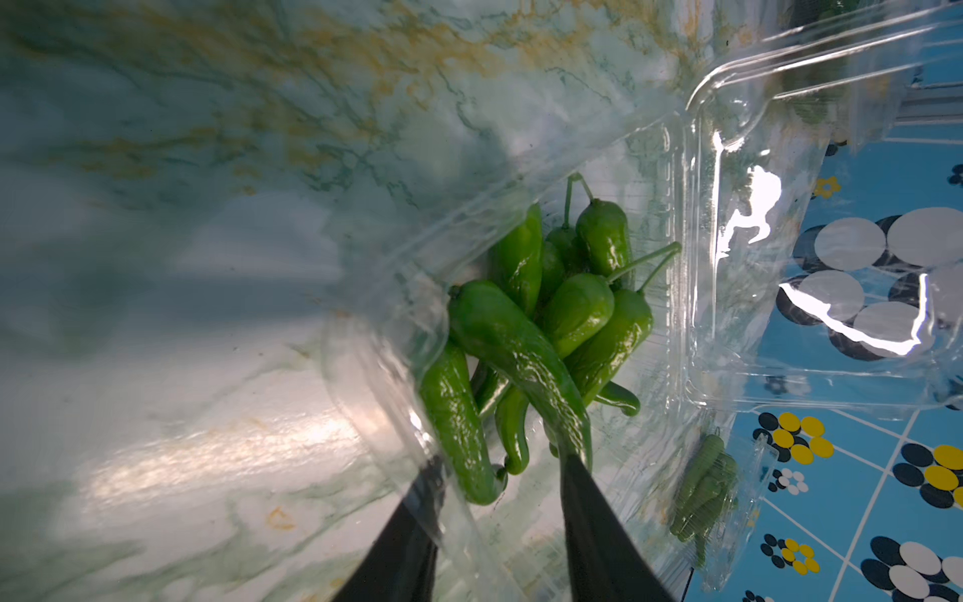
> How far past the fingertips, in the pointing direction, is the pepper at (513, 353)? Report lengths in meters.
0.031 m.
